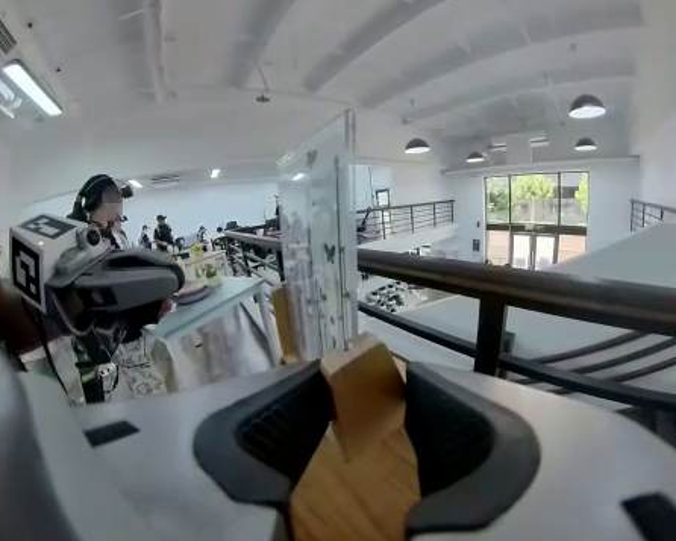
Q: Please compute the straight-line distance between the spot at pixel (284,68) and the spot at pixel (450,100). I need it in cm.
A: 356.3 cm.
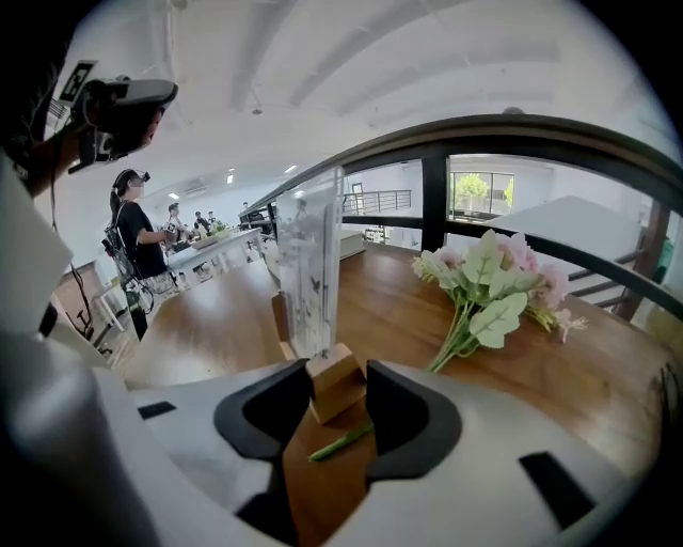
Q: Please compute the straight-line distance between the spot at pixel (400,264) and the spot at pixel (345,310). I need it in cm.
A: 15.6 cm.
